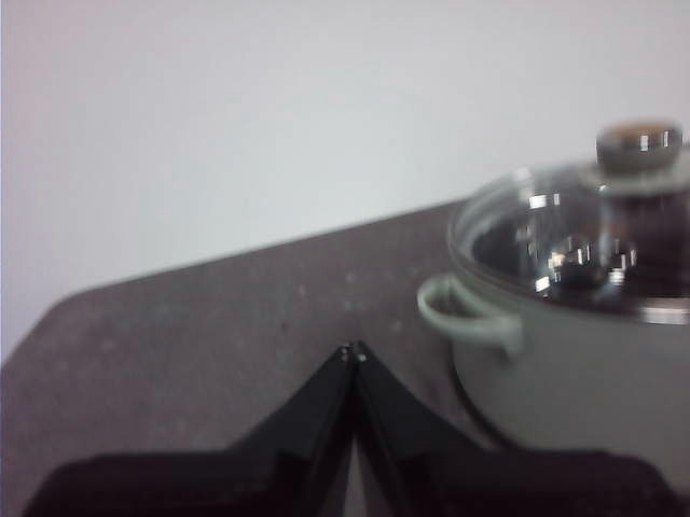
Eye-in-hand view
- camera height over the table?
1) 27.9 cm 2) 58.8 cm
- 1) 27.9 cm
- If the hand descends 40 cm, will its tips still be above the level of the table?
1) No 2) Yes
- 1) No
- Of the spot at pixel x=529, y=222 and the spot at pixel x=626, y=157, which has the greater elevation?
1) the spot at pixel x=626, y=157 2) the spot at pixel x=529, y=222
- 1) the spot at pixel x=626, y=157
